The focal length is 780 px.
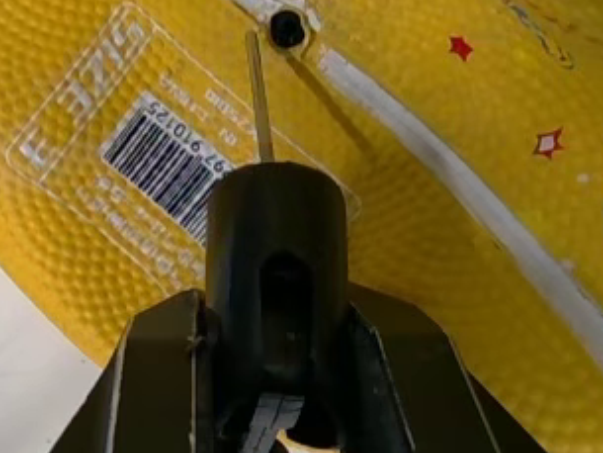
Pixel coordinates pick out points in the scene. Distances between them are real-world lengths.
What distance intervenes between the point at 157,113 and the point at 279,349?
5.3 centimetres

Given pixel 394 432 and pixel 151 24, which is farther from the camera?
pixel 151 24

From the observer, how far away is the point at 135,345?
0.083m

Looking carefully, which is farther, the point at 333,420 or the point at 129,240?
the point at 129,240

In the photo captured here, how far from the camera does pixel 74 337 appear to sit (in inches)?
4.78

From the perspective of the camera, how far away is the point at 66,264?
0.120 m

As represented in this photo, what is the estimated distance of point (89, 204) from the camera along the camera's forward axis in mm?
121

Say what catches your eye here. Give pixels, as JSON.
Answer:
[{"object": "needle", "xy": [259, 95]}]

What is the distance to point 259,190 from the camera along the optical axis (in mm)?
88

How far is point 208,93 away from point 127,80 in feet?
0.042

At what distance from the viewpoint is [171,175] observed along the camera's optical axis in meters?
0.122

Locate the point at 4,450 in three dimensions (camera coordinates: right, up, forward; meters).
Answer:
(-0.073, -0.056, 0.183)

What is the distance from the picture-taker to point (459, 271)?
0.108 m

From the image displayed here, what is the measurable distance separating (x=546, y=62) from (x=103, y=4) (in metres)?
0.064

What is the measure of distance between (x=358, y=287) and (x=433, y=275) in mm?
12

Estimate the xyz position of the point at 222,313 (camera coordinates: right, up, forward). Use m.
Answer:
(-0.009, -0.010, 0.086)

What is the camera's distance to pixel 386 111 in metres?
0.112
